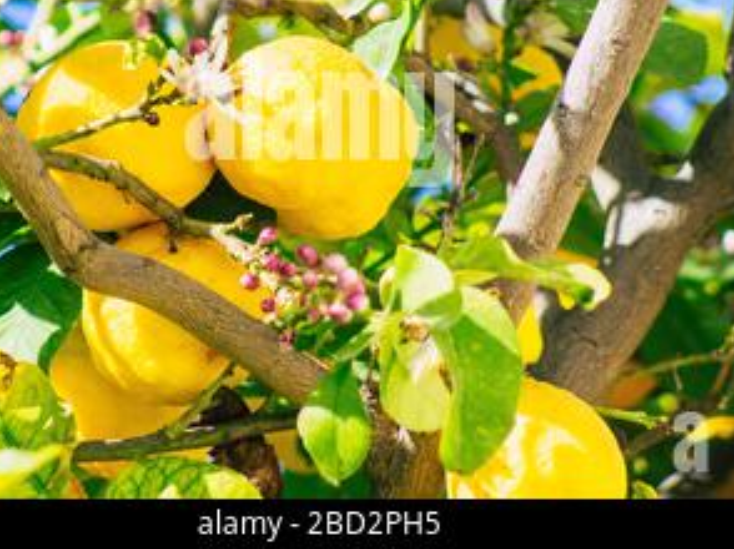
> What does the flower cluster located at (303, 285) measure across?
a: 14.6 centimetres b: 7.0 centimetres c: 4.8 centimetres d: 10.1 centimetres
c: 4.8 centimetres
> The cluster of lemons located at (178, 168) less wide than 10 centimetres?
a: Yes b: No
b: No
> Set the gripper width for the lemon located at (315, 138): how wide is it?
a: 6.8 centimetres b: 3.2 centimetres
a: 6.8 centimetres
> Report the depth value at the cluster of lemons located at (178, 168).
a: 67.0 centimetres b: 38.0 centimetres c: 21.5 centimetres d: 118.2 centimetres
d: 118.2 centimetres
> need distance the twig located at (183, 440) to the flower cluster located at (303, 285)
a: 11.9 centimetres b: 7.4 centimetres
a: 11.9 centimetres
